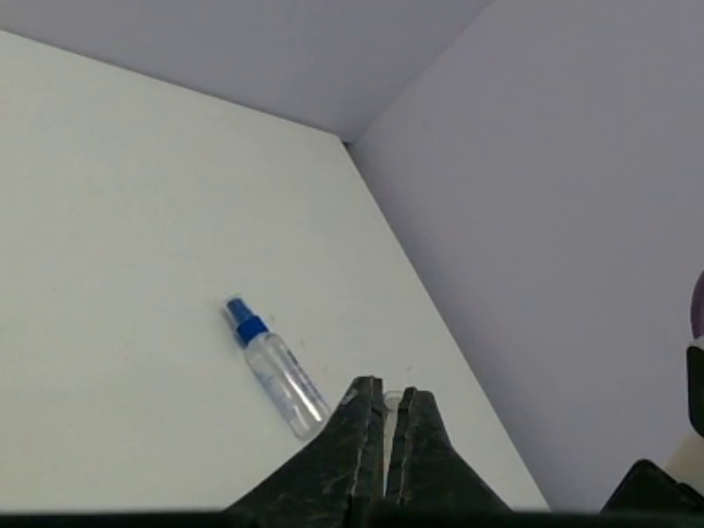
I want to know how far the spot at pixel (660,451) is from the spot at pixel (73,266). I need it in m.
Best guess: 0.612 m.
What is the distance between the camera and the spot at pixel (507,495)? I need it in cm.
The spot at pixel (507,495) sits about 71.1 cm away.
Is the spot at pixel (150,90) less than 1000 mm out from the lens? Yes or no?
yes
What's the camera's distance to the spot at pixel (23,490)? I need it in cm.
I'd say 39.2 cm.
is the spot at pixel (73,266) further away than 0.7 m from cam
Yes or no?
no
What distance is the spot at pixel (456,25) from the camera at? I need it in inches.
I'd say 35.2 in.
